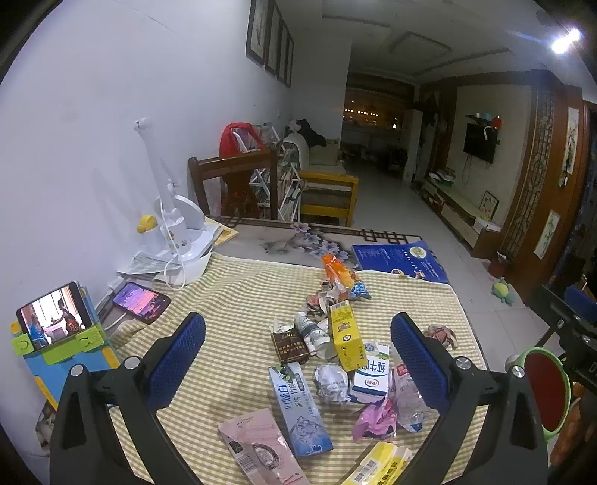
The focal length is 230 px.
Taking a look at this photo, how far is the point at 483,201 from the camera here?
2.244m

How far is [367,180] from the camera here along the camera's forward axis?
158.19 inches

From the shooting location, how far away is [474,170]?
240.1 centimetres

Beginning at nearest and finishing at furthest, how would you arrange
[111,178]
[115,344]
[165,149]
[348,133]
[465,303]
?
[115,344] < [111,178] < [165,149] < [465,303] < [348,133]

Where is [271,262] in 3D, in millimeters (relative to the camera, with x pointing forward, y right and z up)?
(591, -71, -26)

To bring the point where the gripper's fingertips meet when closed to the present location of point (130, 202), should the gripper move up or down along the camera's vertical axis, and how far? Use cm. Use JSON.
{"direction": "up", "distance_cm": 16.8}

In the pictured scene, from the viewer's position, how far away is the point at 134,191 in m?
0.496

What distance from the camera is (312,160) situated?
311.7cm

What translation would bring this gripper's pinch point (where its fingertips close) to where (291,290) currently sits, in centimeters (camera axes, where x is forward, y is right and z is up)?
(38.1, -1.6, -5.0)

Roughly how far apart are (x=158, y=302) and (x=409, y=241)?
75.3 centimetres

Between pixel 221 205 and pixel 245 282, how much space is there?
607 millimetres

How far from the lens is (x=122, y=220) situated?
1.544 ft

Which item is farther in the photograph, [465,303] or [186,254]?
[465,303]

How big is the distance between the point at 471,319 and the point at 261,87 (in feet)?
7.927

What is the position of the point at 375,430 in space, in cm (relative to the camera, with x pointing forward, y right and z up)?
(19.0, 8.7, -20.1)

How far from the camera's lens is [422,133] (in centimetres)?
390.8

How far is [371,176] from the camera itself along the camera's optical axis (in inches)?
169.89

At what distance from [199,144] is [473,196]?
3.322m

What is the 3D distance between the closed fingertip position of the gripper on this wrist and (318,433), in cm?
22.0

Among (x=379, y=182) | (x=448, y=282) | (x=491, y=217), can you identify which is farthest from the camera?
(x=379, y=182)

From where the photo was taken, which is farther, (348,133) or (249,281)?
(348,133)

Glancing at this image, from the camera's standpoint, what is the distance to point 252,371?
33.9cm

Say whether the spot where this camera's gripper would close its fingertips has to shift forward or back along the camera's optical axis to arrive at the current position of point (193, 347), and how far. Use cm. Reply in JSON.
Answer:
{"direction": "back", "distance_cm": 3.8}

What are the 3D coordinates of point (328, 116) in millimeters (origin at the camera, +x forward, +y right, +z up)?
(3164, 477, 2136)

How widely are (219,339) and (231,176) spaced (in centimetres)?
73.2

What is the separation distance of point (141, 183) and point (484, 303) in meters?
2.353
